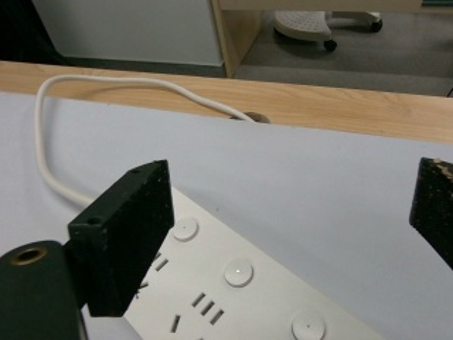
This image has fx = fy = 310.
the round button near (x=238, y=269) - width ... 0.6 in
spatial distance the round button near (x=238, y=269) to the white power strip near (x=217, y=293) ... 0.6 in
